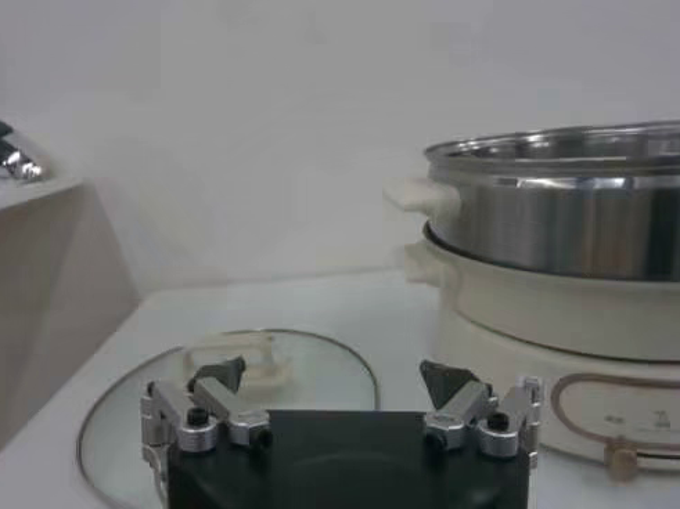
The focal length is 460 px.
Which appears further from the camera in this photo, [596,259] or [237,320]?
[237,320]

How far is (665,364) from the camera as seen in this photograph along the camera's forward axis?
0.940ft

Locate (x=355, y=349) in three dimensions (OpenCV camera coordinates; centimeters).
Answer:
(1.7, 11.2, 53.8)

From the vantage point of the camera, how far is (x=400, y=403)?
437 mm

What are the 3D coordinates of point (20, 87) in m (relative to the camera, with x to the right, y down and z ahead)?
(-0.486, -0.253, 0.663)

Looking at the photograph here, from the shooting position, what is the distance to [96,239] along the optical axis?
74.3 centimetres

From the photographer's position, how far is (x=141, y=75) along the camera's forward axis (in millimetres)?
664

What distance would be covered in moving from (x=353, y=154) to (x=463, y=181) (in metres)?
0.40

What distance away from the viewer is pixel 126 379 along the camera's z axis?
0.51 metres

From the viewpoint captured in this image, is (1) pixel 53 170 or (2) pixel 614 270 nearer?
(2) pixel 614 270

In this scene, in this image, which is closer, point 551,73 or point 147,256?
point 551,73

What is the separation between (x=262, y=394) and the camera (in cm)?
46.4

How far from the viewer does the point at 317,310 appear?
2.107 feet

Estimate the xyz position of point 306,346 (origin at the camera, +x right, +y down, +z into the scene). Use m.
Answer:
(-0.041, 0.111, 0.547)

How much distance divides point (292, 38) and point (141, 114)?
256mm

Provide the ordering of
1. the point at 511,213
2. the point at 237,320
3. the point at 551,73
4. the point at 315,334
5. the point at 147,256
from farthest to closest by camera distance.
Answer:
the point at 147,256, the point at 551,73, the point at 237,320, the point at 315,334, the point at 511,213

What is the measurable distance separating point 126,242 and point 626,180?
2.332 feet

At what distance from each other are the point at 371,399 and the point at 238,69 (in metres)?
0.50

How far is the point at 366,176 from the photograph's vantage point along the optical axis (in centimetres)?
72.3

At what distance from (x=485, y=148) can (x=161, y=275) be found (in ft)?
1.83

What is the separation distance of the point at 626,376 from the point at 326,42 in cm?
56.7

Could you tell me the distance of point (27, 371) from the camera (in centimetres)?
82.2

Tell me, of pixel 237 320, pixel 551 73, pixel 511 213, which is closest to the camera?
pixel 511 213
